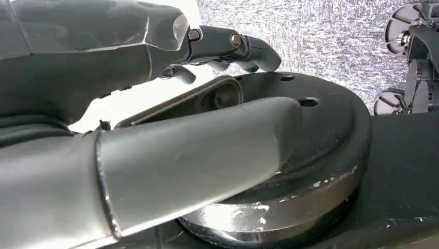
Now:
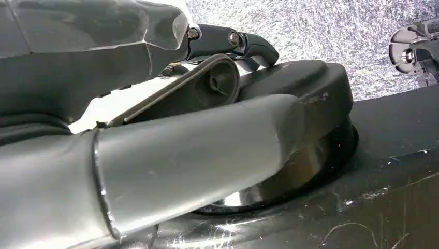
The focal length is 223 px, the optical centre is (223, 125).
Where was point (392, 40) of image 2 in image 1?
[394, 16]
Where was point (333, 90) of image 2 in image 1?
[362, 160]
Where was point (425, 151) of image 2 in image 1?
[421, 219]
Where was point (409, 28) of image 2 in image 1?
[414, 6]
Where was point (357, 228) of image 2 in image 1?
out of view
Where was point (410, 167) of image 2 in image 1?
[404, 233]
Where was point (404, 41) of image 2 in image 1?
[405, 19]
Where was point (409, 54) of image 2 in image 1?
[405, 37]
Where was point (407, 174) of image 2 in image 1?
[400, 239]
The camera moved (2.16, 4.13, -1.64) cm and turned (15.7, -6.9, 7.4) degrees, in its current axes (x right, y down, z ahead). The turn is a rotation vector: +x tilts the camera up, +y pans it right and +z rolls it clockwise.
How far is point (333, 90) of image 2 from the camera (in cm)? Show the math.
Match in image 1: (362, 160)
Lens distortion: small
Corrected for the turn = (362, 160) rotated by (-15.7, 6.9, -7.4) degrees = (424, 210)
Disparity in y = 210 - 90 = 120 px
Pixels from centre = 210 - 125 = 85 px
Depth = (focal length * move down - pixels from centre * move ahead) / disparity = (223 * 4.13 - 85 * (-1.64)) / 120 = (920.99 - (-139.4)) / 120 = 1060.39 / 120 = 8.8 cm
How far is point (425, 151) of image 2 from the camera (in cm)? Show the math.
Match in image 1: (421, 219)
Lens distortion: small
Corrected for the turn = (421, 219) rotated by (-15.7, 6.9, -7.4) degrees = (537, 285)
Disparity in y = 285 - 151 = 134 px
Pixels from centre = 285 - 125 = 160 px
Depth = (focal length * move down - pixels from centre * move ahead) / disparity = (223 * 4.13 - 160 * (-1.64)) / 134 = (920.99 - (-262.4)) / 134 = 1183.39 / 134 = 8.8 cm
